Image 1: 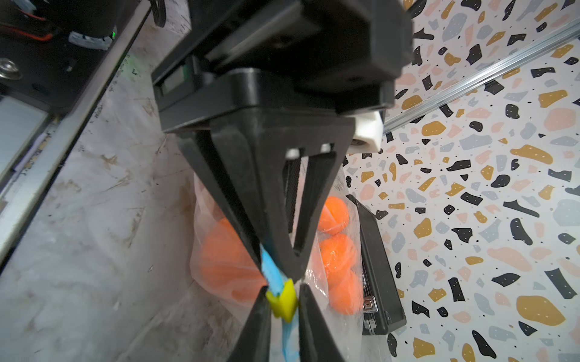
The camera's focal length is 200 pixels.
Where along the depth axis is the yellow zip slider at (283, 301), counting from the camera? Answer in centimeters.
8.5 centimeters
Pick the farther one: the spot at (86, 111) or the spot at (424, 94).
The spot at (424, 94)
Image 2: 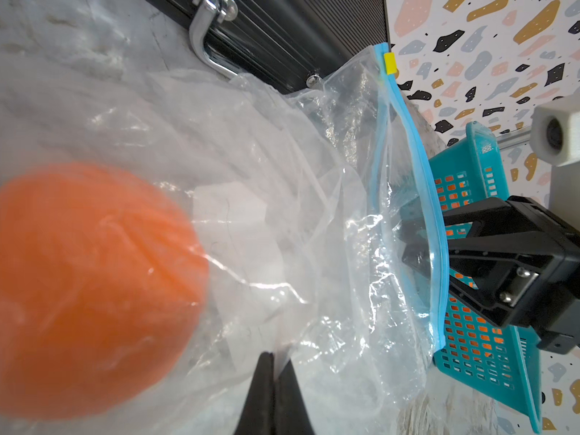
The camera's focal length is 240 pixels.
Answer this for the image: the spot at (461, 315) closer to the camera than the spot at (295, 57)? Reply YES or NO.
NO
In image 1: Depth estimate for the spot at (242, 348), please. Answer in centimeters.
6.1 centimeters
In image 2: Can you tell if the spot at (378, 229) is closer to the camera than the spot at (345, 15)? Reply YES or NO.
YES
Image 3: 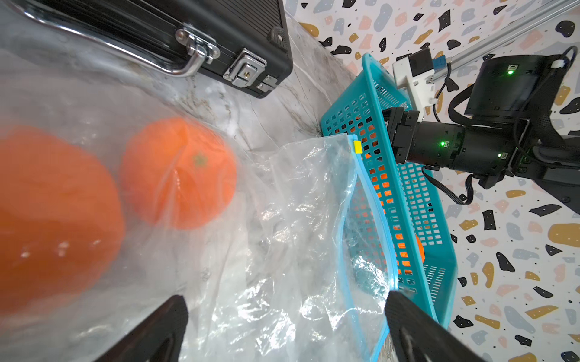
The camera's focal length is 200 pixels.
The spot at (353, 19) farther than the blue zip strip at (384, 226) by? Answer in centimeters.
21.4 centimeters
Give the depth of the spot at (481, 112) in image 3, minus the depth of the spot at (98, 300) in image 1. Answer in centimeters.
8.3 centimeters
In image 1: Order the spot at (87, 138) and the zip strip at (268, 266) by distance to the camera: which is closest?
The zip strip at (268, 266)
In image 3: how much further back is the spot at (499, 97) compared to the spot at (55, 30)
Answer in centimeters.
8.8 centimeters
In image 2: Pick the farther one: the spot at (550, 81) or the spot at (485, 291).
The spot at (550, 81)
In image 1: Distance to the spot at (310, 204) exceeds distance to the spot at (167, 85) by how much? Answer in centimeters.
2.0 centimeters
